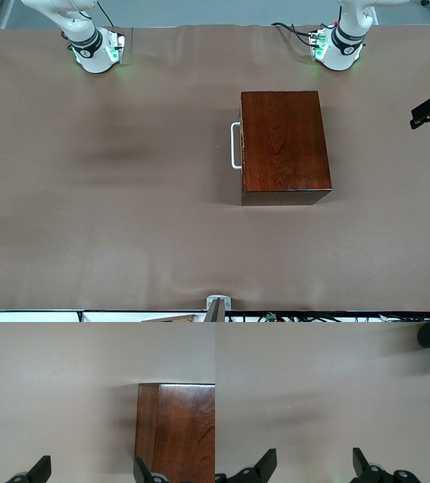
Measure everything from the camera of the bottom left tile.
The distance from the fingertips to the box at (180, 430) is 13 in.
